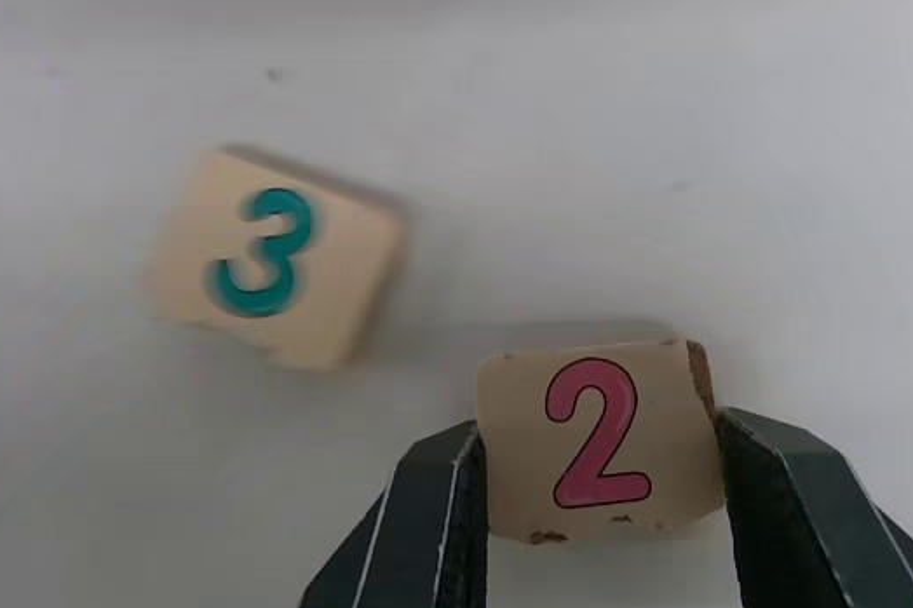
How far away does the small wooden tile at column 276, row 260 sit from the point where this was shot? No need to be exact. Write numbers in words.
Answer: Four inches
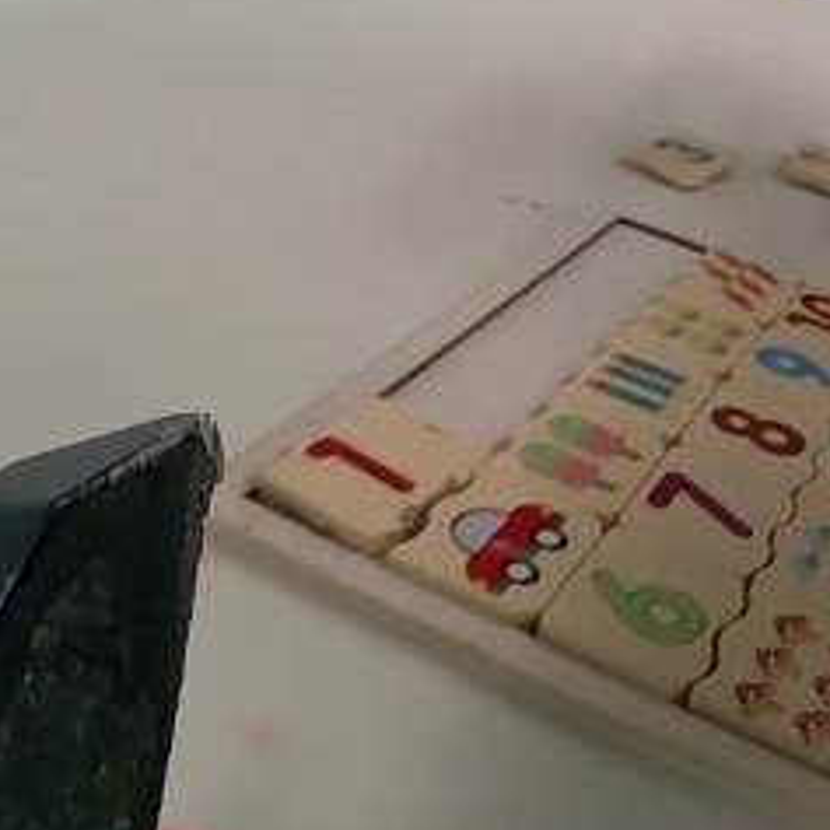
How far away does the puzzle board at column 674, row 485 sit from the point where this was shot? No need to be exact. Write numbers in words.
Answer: Eleven inches
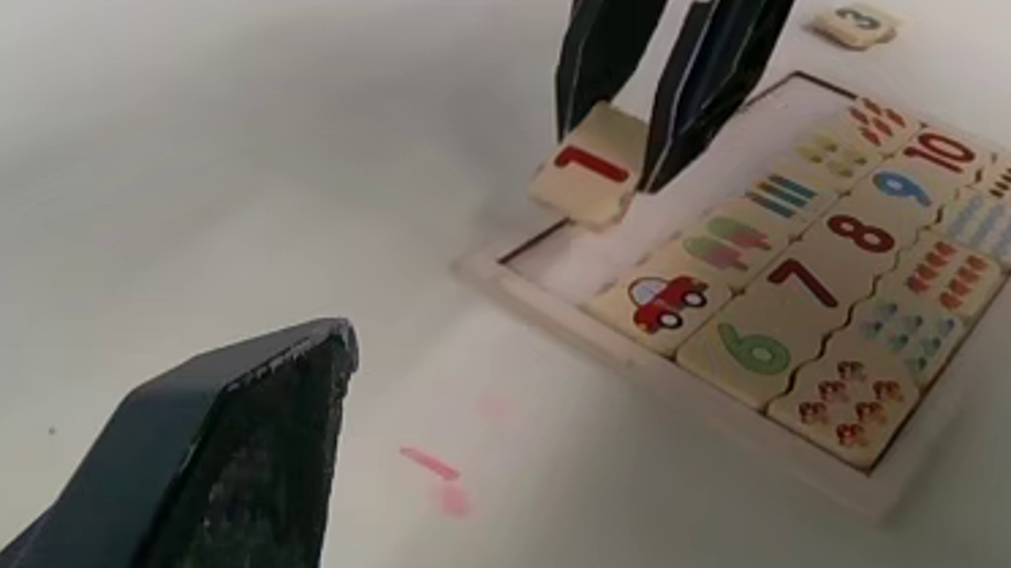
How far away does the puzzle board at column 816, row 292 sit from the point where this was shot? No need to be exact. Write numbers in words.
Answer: Twelve inches
